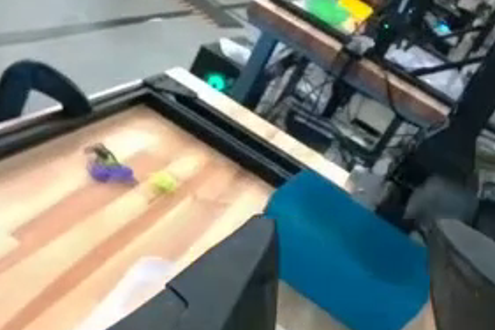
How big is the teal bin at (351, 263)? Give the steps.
Physical size ≈ 17.6 cm
Opposite edges: (269, 202), (418, 311)
Apparent size = √((418 − 269)² + (311 − 202)²) = 185 px
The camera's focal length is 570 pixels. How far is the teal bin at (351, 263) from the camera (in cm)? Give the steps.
Depth = focal length × physical size ÷ apparent size = 570 × 17.6 ÷ 185 = 54.2 cm
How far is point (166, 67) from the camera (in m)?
3.238
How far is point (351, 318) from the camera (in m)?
0.562
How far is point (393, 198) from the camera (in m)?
0.716
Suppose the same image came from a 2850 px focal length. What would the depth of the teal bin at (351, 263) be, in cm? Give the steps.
Depth = focal length × physical size ÷ apparent size = 2850 × 17.6 ÷ 185 = 271.1 cm
